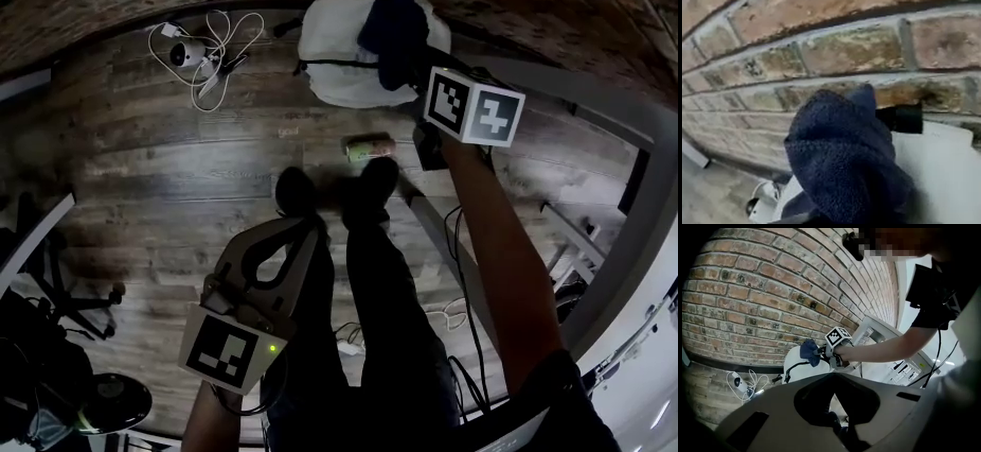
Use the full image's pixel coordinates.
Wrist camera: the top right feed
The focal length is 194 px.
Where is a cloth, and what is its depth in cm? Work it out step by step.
Position in the image: (842, 151)
Edge pixels: (787, 155), (893, 156)
Apparent size = √((893 - 787)² + (156 - 155)²) = 106 px
Real size ≈ 5.9 cm
Distance = focal length × real size / apparent size = 194 × 5.9 / 106 = 10.8 cm
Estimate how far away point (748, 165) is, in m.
0.689
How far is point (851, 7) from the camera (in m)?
0.147
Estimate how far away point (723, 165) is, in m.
0.832
